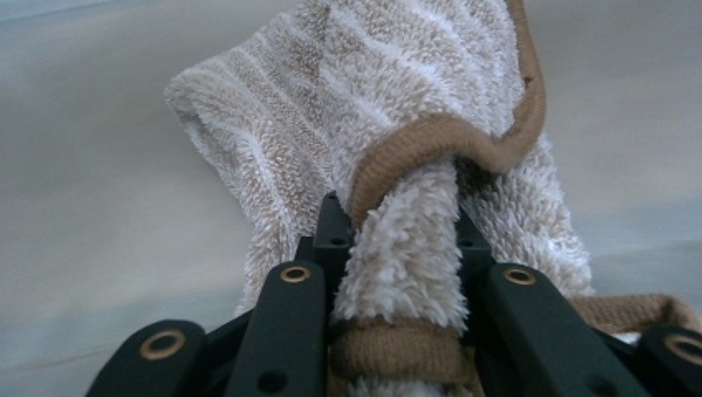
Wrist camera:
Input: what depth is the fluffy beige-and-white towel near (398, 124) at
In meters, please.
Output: Around 0.08 m.
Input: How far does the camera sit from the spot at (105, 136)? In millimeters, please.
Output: Around 170 mm.
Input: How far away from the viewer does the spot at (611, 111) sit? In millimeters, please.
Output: Around 137 mm.
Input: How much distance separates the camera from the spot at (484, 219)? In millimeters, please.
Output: Around 93 mm.
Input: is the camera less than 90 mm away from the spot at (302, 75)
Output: No.
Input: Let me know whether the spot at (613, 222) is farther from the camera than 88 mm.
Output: Yes.
